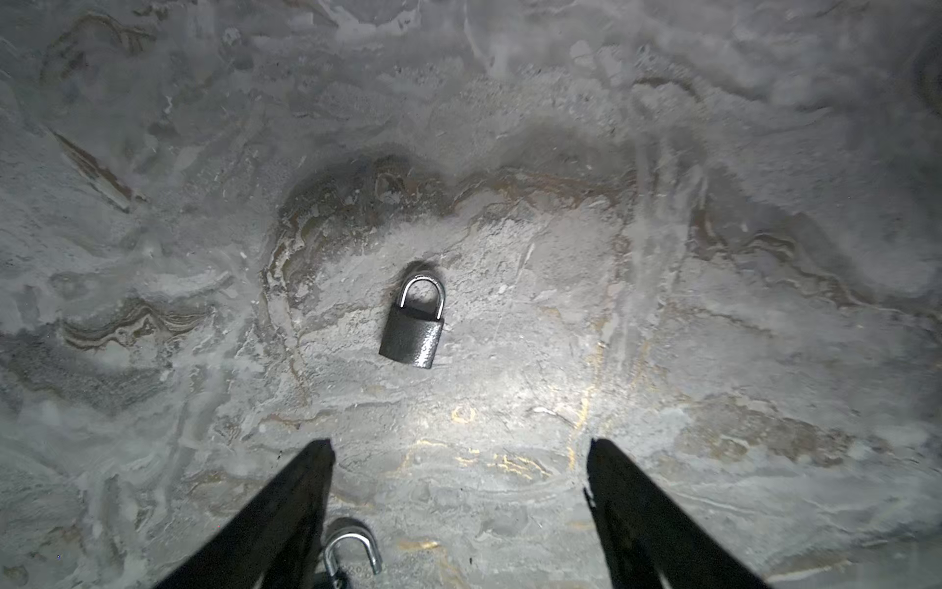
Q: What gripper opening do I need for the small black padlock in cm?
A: Roughly 3.2 centimeters.
